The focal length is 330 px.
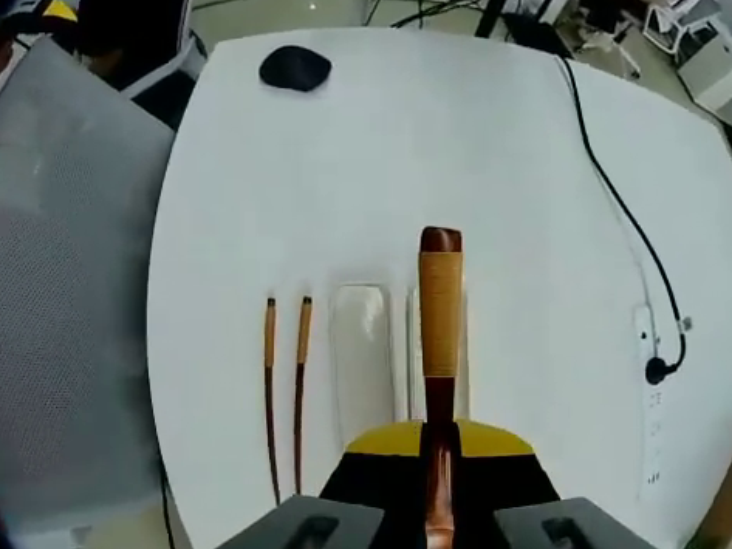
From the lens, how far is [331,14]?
1.449 metres

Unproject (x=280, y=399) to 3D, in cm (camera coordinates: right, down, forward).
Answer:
(-8.4, 11.5, 28.6)

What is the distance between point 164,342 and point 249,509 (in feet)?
0.623

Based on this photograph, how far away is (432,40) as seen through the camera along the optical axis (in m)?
0.398

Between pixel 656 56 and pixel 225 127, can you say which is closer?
pixel 225 127

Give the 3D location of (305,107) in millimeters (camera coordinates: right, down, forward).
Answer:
(-81, -201, 360)

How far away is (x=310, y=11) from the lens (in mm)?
1457

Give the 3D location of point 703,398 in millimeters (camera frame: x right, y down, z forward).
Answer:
(511, 201, 275)

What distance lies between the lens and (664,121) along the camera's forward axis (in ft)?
1.311

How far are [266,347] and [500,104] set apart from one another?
40.7 centimetres

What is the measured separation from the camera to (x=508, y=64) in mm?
394

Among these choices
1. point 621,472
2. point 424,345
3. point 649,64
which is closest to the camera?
point 424,345

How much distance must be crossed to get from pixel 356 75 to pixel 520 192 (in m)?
0.260

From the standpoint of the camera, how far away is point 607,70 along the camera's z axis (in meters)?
1.367

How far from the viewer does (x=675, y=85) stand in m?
1.484

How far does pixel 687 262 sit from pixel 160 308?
723 mm

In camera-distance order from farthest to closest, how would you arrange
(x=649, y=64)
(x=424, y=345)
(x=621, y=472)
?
(x=649, y=64) > (x=621, y=472) > (x=424, y=345)

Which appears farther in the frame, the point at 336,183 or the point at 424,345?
the point at 336,183

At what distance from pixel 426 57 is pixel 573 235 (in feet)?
1.041

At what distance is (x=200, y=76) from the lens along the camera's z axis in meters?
0.376

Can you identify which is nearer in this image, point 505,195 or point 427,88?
point 505,195

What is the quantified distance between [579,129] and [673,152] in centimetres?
26.5

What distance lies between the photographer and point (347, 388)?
0.288 metres
